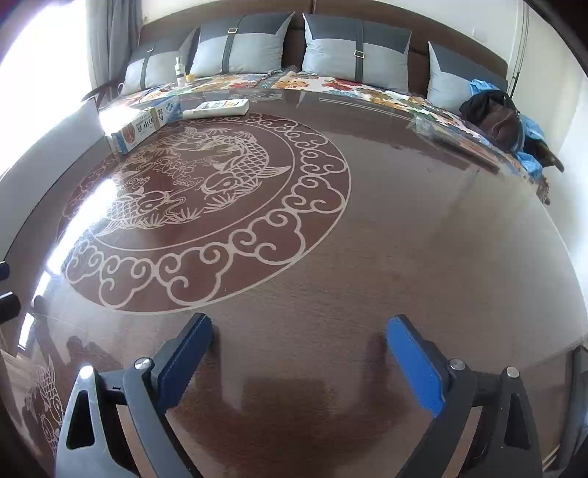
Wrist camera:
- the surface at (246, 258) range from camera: 0.14 metres
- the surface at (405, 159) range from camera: 0.24 metres
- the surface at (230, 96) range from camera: 0.38 metres
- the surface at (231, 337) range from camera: 0.11 metres
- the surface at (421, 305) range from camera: 0.13 metres
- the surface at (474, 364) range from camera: 0.10 metres
